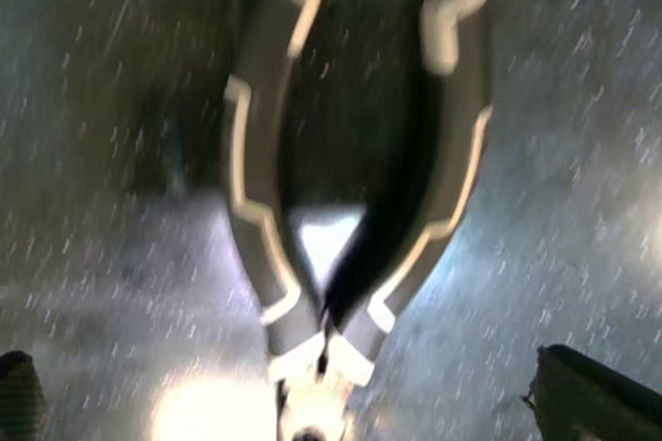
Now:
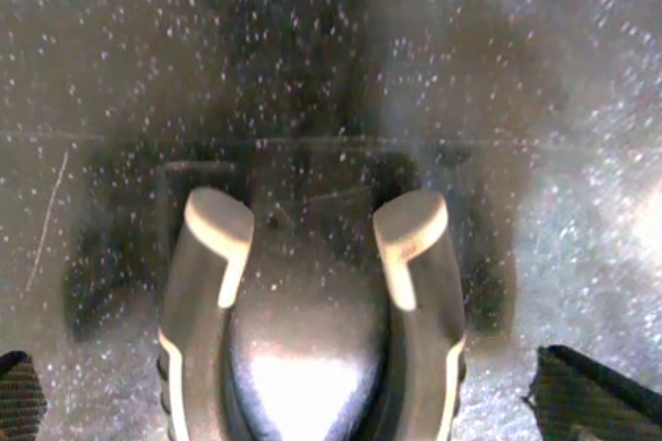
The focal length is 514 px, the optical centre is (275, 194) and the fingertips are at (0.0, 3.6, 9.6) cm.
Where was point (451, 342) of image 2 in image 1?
[483, 103]
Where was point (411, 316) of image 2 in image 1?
[448, 85]
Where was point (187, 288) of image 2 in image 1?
[264, 27]
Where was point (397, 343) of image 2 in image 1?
[429, 127]
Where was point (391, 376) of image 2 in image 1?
[418, 161]
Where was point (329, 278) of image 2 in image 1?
[373, 69]
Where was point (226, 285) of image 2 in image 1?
[297, 31]
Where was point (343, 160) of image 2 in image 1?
out of view
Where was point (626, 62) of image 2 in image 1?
out of view
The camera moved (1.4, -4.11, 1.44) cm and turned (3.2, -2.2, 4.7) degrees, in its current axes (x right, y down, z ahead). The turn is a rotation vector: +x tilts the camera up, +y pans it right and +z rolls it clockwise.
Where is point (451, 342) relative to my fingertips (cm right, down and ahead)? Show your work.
In image 1: (483, 103)
Lens distortion: small
With the camera's turn undone = (483, 103) rotated by (-3.2, 2.2, -4.7) degrees = (497, 113)
Shift in y = 113 - 342 = -229 px
Pixels from centre = 113 - 194 = -81 px
Depth = (focal length · move down - pixels from centre · move ahead) / shift = (514 · (-4.11) - (-81) · 1.44) / (-229) = (-2112.54 - (-116.64)) / (-229) = -1995.9 / (-229) = 8.7 cm
Right of the camera = (x - centre x) · depth / focal length = (451 - 275) · 8.7 / 514 = 3.0 cm
Down from the camera = (y - centre y) · depth / focal length = (342 - 194) · 8.7 / 514 = 2.5 cm
From the fingertips = (right, down, depth) - fingertips = (3.0, 2.5, 8.7) - (0.0, 3.6, 9.6) = (3.0, -1.1, -0.9) cm
Between the fingers? maybe
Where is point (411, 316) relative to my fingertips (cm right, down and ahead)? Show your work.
In image 1: (448, 85)
Lens distortion: small
With the camera's turn undone = (448, 85) rotated by (-3.2, 2.2, -4.7) degrees = (460, 99)
Shift in y = 99 - 316 = -217 px
Pixels from centre = 99 - 194 = -95 px
Depth = (focal length · move down - pixels from centre · move ahead) / shift = (514 · (-4.11) - (-95) · 1.44) / (-217) = (-2112.54 - (-136.8)) / (-217) = -1975.74 / (-217) = 9.1 cm
Right of the camera = (x - centre x) · depth / focal length = (411 - 275) · 9.1 / 514 = 2.4 cm
Down from the camera = (y - centre y) · depth / focal length = (316 - 194) · 9.1 / 514 = 2.2 cm
From the fingertips = (right, down, depth) - fingertips = (2.4, 2.2, 9.1) - (0.0, 3.6, 9.6) = (2.4, -1.4, -0.5) cm
Between the fingers? maybe
